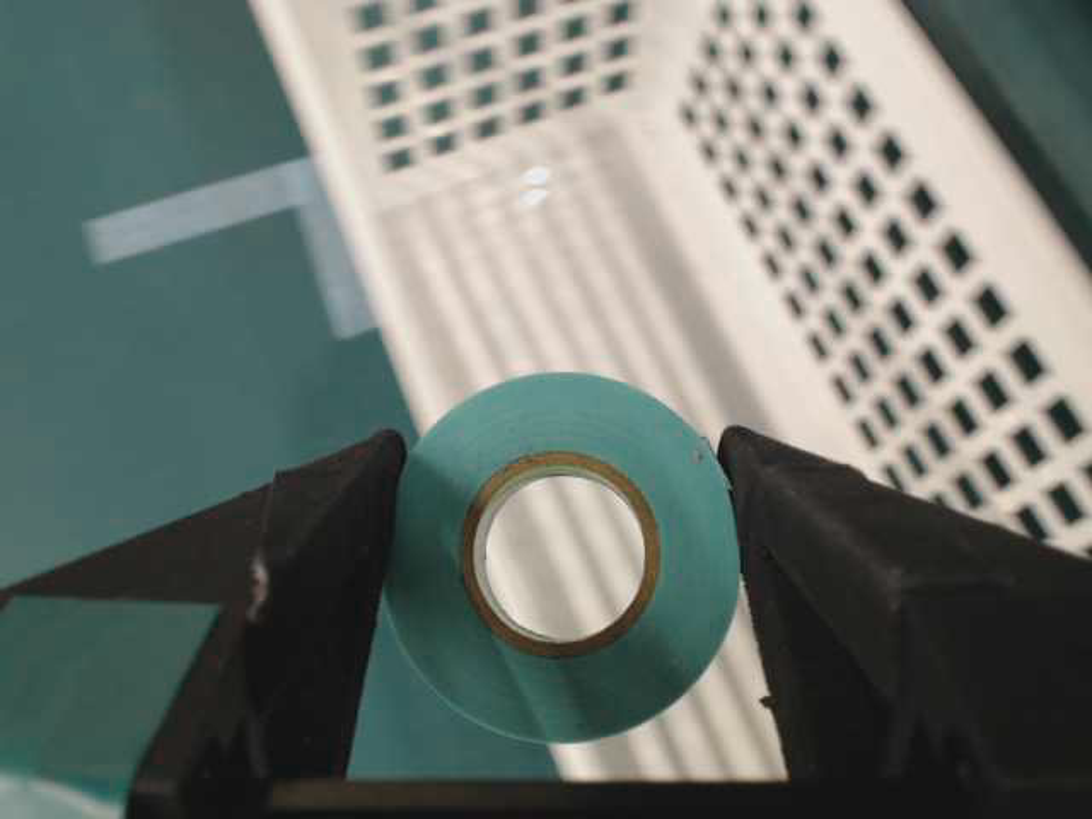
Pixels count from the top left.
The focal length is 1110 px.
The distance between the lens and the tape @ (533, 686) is 146 mm.
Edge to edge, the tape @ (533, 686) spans 46 mm.
